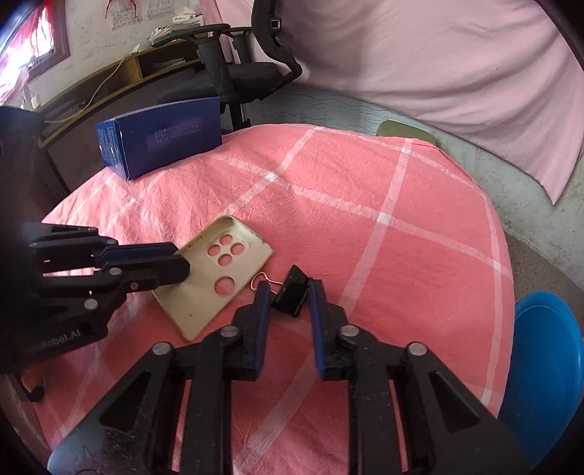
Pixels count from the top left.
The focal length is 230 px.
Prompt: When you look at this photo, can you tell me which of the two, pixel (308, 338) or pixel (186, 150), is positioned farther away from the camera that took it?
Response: Pixel (186, 150).

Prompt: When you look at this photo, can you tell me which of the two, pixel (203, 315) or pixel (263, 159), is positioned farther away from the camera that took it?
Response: Pixel (263, 159).

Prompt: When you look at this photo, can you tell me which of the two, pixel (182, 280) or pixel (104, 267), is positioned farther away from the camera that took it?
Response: Pixel (182, 280).

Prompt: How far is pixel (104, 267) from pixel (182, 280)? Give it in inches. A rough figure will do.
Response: 2 in.

